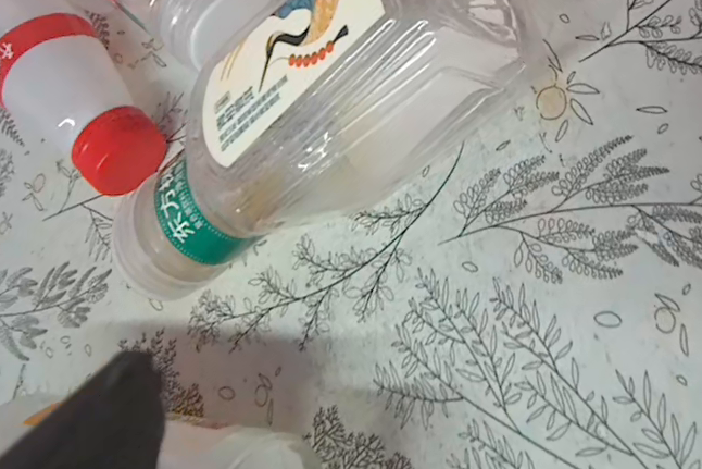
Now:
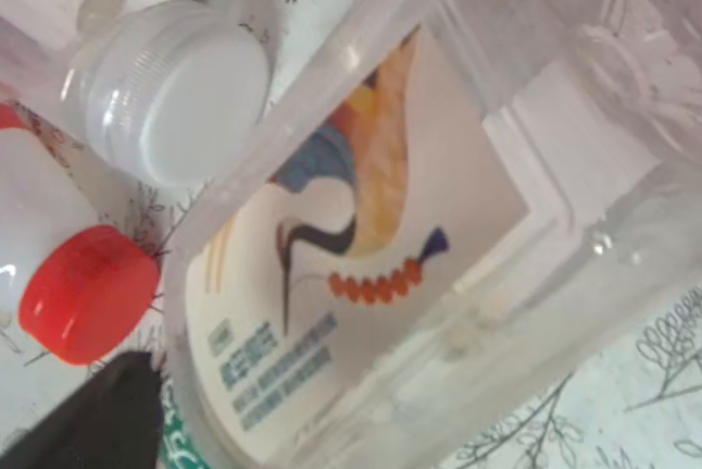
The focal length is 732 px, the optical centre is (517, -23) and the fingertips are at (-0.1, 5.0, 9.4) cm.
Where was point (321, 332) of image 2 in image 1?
[278, 86]
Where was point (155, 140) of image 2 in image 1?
[200, 34]
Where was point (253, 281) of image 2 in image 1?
[249, 67]
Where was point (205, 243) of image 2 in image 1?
[226, 54]
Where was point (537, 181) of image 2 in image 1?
[396, 4]
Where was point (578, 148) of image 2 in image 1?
out of view
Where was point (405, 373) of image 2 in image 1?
[314, 103]
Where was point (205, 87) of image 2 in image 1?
[236, 13]
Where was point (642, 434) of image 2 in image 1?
[445, 258]
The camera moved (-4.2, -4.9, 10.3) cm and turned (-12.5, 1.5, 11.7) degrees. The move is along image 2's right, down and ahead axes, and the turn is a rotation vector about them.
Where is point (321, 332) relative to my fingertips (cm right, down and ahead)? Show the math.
Match in image 1: (278, 86)
Lens distortion: small
Without the rotation = (278, 86) rotated by (12.5, -1.5, -11.7) degrees = (271, -25)
Shift in y = -25 − 332 = -357 px
Pixels from centre = -25 − (-23) = -2 px
Depth = (focal length × move down − pixels from centre × move ahead) ÷ shift = (732 × (-4.9) − (-2) × 10.3) ÷ (-357) = (-3586.8 − (-20.6)) ÷ (-357) = -3566.2 ÷ (-357) = 10.0 cm
Right of the camera ≈ -2.7 cm
Down from the camera ≈ 4.5 cm
Offset = (right, down, depth) − fingertips = (-2.7, 4.5, 10.0) − (-0.1, 5.0, 9.4) = (-2.6, -0.5, 0.6) cm
If I closed now, would that point be between the fingertips? maybe
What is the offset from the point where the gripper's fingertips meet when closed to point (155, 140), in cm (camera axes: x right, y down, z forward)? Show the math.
Match in image 1: (200, 34)
Lens distortion: small
Without the rotation = (200, 34) rotated by (12.5, -1.5, -11.7) degrees = (180, -60)
Shift in y = -60 − 140 = -200 px
Pixels from centre = -60 − (-23) = -37 px
Depth = (focal length × move down − pixels from centre × move ahead) ÷ shift = (732 × (-4.9) − (-37) × 10.3) ÷ (-200) = (-3586.8 − (-381.1)) ÷ (-200) = -3205.7 ÷ (-200) = 16.0 cm
Right of the camera ≈ -8.0 cm
Down from the camera ≈ 3.4 cm
Offset = (right, down, depth) − fingertips = (-8.0, 3.4, 16.0) − (-0.1, 5.0, 9.4) = (-7.9, -1.6, 6.6) cm
If I closed now, would that point be between the fingertips? no
